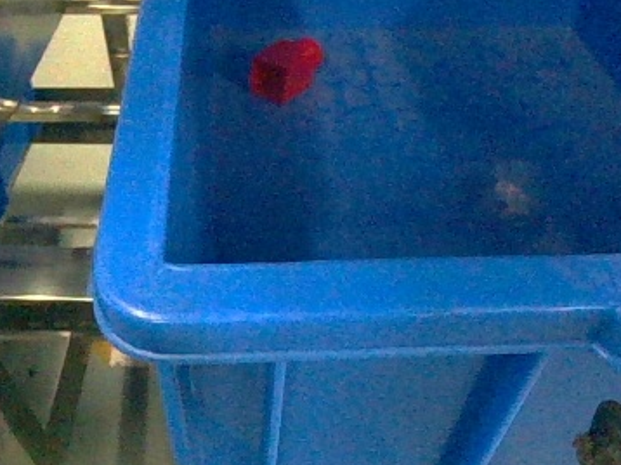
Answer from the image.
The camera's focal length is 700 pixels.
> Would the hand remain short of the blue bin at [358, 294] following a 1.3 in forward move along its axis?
yes
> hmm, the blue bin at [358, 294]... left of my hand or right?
Right!
